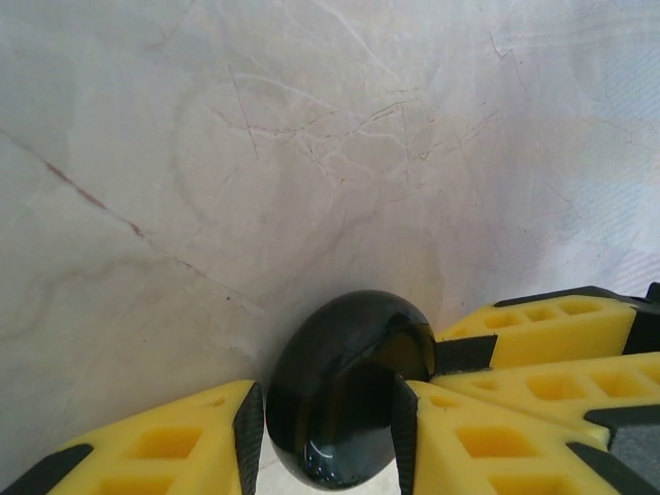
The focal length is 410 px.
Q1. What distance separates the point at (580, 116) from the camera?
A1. Around 177 millimetres.

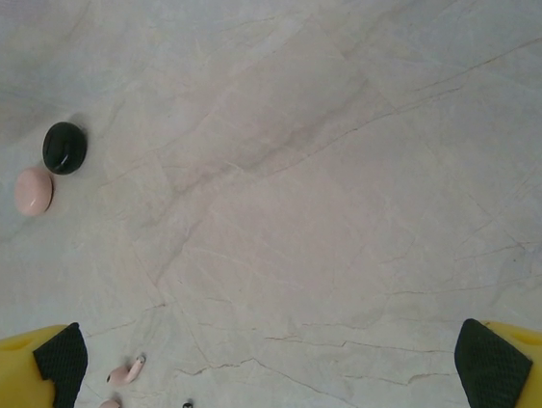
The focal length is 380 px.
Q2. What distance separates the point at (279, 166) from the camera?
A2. Around 230 millimetres.

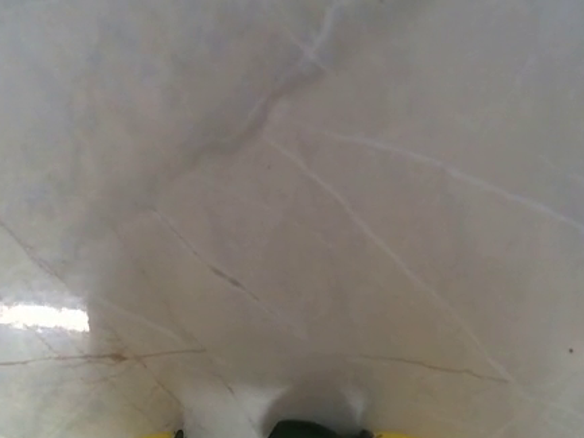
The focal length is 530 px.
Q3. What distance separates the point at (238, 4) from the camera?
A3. Around 65 millimetres.

